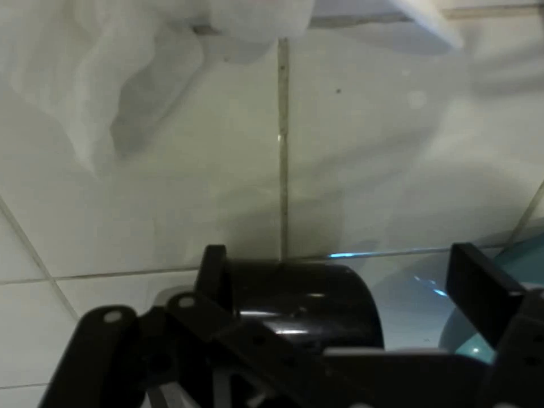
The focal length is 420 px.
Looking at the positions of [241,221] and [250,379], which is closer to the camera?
[250,379]

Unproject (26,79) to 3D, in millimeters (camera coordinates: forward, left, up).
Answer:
(116, 69, 35)

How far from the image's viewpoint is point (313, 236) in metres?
0.190

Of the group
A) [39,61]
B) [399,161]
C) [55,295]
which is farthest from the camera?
[55,295]

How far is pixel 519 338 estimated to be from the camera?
93 millimetres

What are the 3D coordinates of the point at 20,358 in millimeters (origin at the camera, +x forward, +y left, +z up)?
(249, 153, -94)

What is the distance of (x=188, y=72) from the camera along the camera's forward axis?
130mm

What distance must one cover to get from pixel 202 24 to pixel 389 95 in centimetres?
6.6

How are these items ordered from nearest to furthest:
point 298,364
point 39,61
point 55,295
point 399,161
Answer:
1. point 298,364
2. point 39,61
3. point 399,161
4. point 55,295

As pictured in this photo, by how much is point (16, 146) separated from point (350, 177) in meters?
0.125

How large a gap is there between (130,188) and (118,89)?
2.22 inches

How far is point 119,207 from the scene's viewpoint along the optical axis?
17.0 centimetres

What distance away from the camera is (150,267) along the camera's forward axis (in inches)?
7.76

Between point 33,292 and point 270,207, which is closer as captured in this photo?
point 270,207

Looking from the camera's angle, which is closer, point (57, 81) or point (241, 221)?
point (57, 81)

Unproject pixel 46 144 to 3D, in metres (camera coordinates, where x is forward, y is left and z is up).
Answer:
(0.147, 0.081, 0.021)

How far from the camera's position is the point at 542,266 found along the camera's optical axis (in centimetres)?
16.5

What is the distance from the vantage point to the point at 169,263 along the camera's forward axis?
196 mm

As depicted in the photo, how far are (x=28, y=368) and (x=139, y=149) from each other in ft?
0.641

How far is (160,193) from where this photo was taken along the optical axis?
0.165 m

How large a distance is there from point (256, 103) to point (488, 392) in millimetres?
104

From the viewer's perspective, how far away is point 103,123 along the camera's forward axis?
0.118 m

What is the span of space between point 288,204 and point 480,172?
7.8 centimetres
